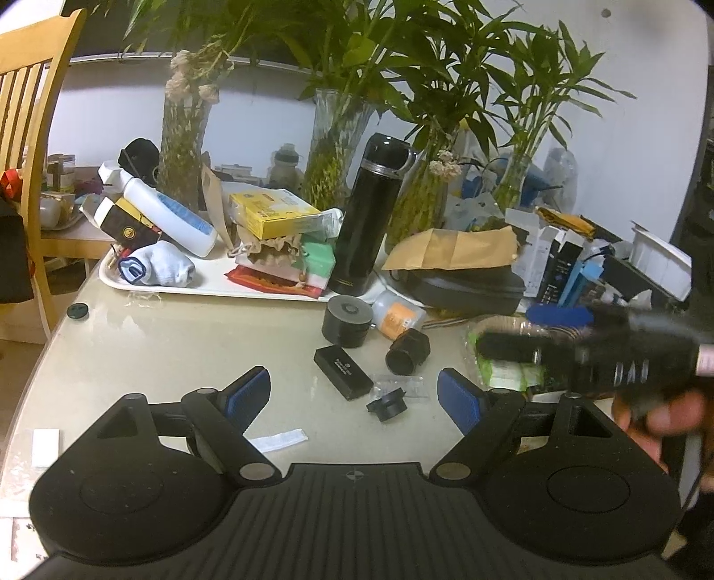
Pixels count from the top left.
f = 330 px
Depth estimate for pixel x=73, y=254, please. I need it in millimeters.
577 mm
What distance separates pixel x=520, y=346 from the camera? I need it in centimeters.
16.0 cm
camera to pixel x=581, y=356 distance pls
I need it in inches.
5.2 in
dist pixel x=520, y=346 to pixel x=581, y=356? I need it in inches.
1.4 in
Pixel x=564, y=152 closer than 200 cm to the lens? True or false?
True
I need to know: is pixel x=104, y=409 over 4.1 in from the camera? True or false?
True
